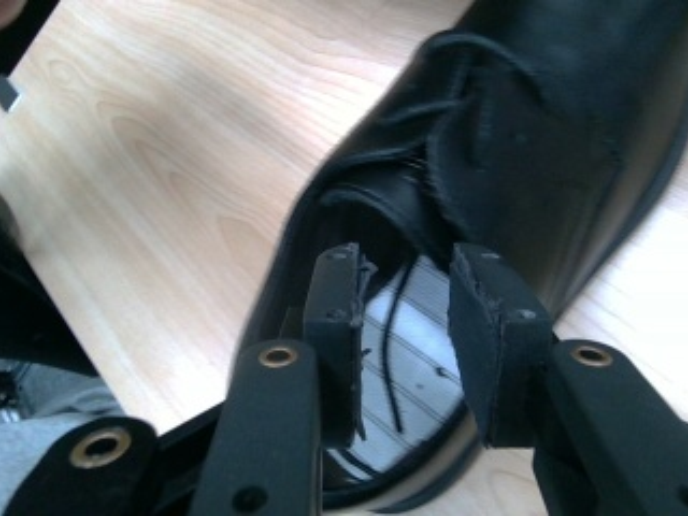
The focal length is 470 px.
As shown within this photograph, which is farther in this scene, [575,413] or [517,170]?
[517,170]

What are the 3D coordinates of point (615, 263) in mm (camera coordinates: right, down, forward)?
(112, 2, 186)

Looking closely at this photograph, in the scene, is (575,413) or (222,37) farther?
(222,37)

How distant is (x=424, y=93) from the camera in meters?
0.12

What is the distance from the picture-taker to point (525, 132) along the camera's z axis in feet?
0.44

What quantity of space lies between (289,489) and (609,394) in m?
0.04

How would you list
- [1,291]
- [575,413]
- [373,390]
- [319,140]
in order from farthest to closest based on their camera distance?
[1,291], [319,140], [373,390], [575,413]

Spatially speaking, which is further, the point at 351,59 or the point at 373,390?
the point at 351,59

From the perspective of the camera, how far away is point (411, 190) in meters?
0.10

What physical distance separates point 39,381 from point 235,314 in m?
1.33

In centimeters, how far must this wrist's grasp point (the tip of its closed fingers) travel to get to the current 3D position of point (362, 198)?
2.3

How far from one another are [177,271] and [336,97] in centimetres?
14.4

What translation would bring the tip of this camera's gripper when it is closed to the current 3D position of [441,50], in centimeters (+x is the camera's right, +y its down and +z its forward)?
(1.3, -6.6, 2.1)

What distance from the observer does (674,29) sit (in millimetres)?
158

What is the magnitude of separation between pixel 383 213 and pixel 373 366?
0.430ft

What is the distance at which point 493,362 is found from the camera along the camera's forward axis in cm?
7.4

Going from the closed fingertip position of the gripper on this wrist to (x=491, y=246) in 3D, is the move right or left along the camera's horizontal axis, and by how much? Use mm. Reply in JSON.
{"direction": "right", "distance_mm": 20}

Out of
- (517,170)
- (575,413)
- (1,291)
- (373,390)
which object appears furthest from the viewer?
(1,291)

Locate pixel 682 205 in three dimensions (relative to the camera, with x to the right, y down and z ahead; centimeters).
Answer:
(13.6, -2.1, 18.0)

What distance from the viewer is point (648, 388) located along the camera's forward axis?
6.0 cm

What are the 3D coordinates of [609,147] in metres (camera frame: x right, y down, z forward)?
(0.086, -0.036, 0.146)

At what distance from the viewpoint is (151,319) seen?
29.7cm

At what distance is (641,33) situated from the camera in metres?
0.15

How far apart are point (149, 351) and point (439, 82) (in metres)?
0.24

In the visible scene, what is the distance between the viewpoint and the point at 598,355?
6.9 cm

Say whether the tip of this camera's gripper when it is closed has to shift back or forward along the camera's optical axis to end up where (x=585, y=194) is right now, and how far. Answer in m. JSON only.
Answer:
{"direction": "forward", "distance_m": 0.032}

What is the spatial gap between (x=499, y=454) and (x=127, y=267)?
25.5 centimetres
